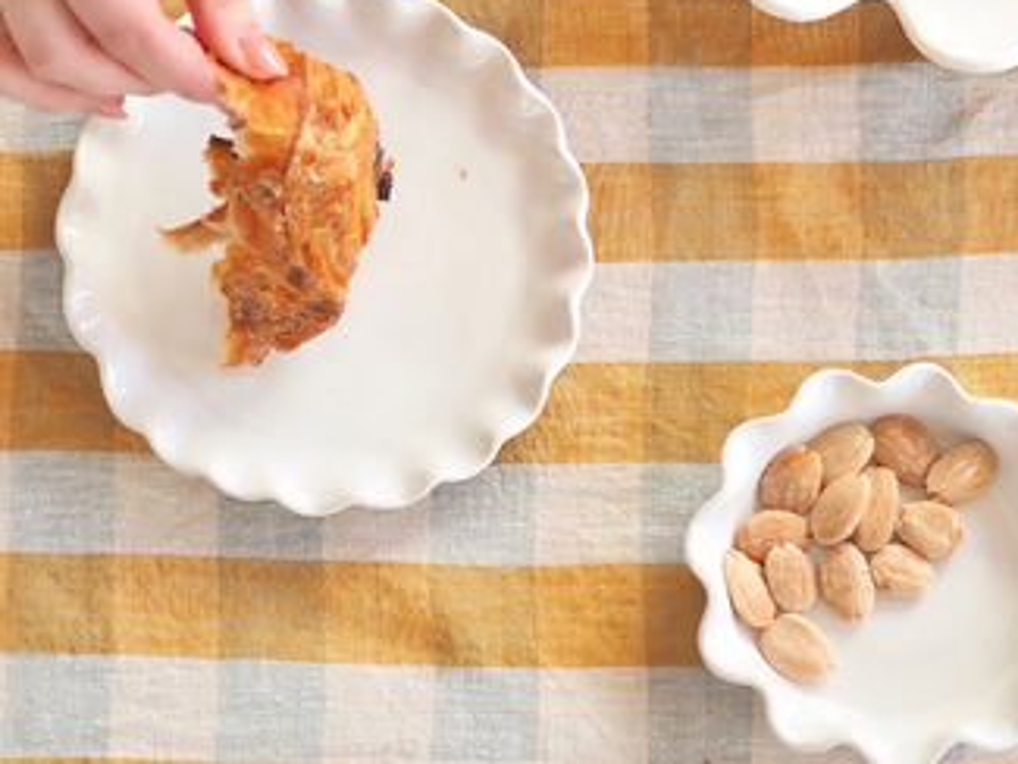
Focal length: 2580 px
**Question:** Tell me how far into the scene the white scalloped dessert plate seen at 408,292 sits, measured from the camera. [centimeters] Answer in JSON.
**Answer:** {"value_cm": 83.7}

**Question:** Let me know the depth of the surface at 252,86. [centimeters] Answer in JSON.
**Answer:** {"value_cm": 77.1}

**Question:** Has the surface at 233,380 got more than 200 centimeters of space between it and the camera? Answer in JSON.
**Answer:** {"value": false}

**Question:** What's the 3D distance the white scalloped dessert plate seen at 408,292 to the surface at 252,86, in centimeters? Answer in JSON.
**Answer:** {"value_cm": 10.3}

